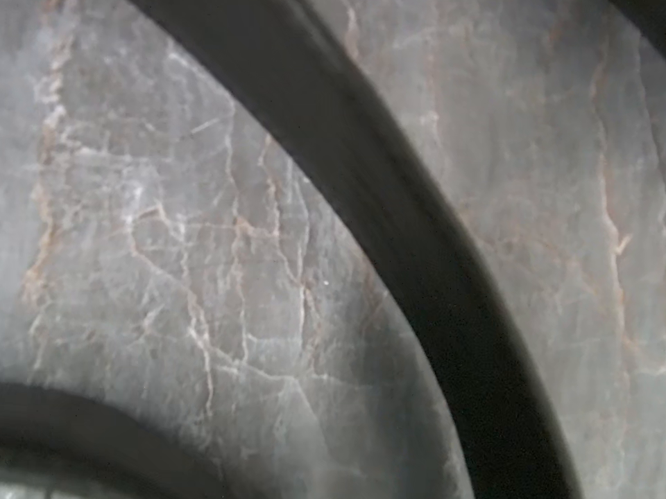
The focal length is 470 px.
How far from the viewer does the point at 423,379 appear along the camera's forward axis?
0.347 ft

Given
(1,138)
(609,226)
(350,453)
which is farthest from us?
(609,226)

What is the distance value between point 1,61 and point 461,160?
93 mm

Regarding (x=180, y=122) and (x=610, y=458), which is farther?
(x=610, y=458)

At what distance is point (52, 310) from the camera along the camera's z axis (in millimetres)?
84

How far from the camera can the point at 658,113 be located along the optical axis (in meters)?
0.13

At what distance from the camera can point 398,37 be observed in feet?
0.33

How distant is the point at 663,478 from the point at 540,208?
0.08 m

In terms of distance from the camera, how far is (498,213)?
0.369 ft

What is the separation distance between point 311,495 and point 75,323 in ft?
0.19

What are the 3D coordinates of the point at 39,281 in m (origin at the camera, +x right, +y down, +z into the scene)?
(-0.056, 0.006, 0.083)

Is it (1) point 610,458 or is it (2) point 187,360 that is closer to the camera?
(2) point 187,360

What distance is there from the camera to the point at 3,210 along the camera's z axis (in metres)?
0.08

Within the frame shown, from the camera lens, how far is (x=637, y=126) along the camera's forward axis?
124mm

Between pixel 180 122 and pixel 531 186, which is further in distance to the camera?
pixel 531 186

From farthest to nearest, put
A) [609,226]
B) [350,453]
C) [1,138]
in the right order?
[609,226]
[350,453]
[1,138]

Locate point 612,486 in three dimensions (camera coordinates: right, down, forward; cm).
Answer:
(7.2, 5.8, 12.9)

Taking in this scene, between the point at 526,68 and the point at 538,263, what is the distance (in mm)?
42

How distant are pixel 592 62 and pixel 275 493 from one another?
11.8cm

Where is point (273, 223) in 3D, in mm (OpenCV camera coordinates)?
(-12, -5, 93)

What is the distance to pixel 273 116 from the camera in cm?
9.1

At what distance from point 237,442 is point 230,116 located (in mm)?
60

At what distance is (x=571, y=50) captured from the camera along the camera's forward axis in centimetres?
11.6
